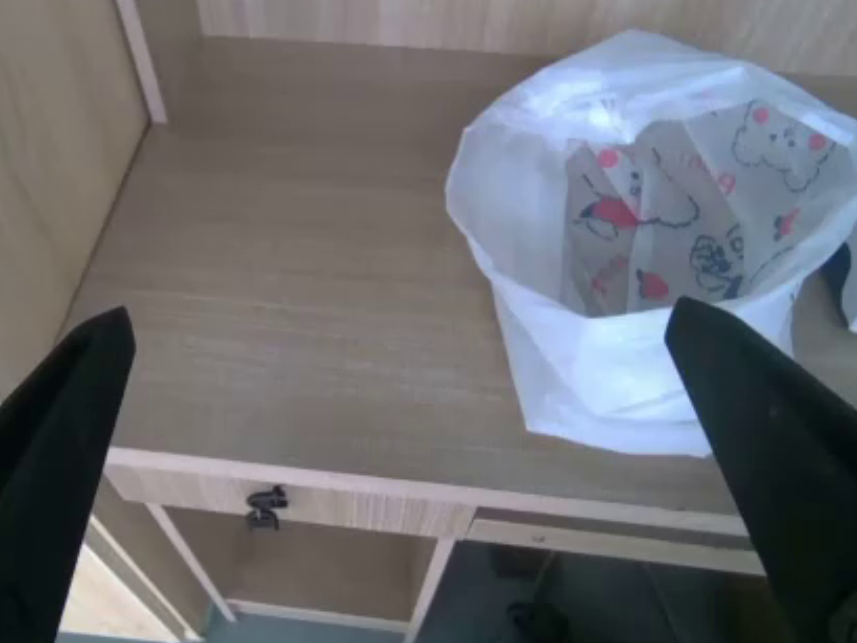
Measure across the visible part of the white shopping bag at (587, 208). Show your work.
True size ≈ 27.4 cm
Endpoints: (464, 131), (788, 335)
Apparent size = √((788 - 464)² + (335 - 131)²) = 383 px
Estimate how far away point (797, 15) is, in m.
0.627
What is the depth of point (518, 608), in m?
1.073
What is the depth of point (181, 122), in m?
0.642
